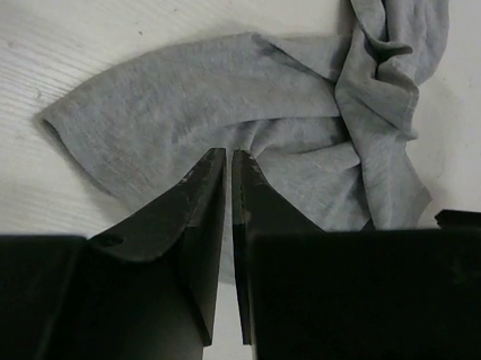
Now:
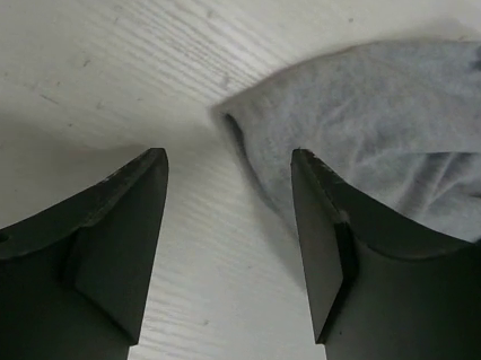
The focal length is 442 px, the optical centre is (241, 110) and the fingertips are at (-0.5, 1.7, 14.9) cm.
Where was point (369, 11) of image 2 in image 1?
[155, 24]
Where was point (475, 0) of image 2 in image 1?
[249, 3]
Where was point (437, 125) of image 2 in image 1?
[230, 100]
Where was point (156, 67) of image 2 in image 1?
out of view
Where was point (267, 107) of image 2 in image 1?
[75, 108]
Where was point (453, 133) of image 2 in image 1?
[247, 105]
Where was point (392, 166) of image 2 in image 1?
[208, 142]
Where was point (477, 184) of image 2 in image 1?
[291, 145]
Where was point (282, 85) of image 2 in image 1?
[87, 89]
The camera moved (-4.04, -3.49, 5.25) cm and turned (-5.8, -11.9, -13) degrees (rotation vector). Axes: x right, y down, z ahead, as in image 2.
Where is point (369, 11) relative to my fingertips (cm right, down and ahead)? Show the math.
Match in image 1: (155, 24)
Lens distortion: small
With the camera's turn undone = (155, 24) rotated by (5.8, 11.9, 13) degrees = (273, -29)
Disparity in x = 273 - 369 = -96 px
Pixels from centre = 273 - 241 = 32 px
Depth = (focal length × move right - pixels from centre × move ahead) / disparity = (442 × (-4.04) - 32 × 5.25) / (-96) = (-1785.68 - 168) / (-96) = -1953.68 / (-96) = 20.4 cm
Right of the camera = (x - centre x) × depth / focal length = (369 - 241) × 20.4 / 442 = 5.9 cm
Down from the camera = (y - centre y) × depth / focal length = (11 - 110) × 20.4 / 442 = -4.6 cm
From the fingertips = (right, down, depth) - fingertips = (5.9, -4.6, 20.4) - (-0.5, 1.7, 14.9) = (6.4, -6.3, 5.5) cm
Would closing now pinch that exact spot? no
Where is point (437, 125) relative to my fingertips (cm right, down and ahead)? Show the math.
Match in image 1: (230, 100)
Lens distortion: small
With the camera's turn undone = (230, 100) rotated by (5.8, 11.9, 13) degrees = (330, 63)
Disparity in x = 330 - 437 = -107 px
Pixels from centre = 330 - 241 = 89 px
Depth = (focal length × move right - pixels from centre × move ahead) / disparity = (442 × (-4.04) - 89 × 5.25) / (-107) = (-1785.68 - 467.25) / (-107) = -2252.93 / (-107) = 21.1 cm
Right of the camera = (x - centre x) × depth / focal length = (437 - 241) × 21.1 / 442 = 9.4 cm
Down from the camera = (y - centre y) × depth / focal length = (125 - 110) × 21.1 / 442 = 0.7 cm
From the fingertips = (right, down, depth) - fingertips = (9.4, 0.7, 21.1) - (-0.5, 1.7, 14.9) = (9.9, -1.0, 6.2) cm
Would closing now pinch that exact spot? no
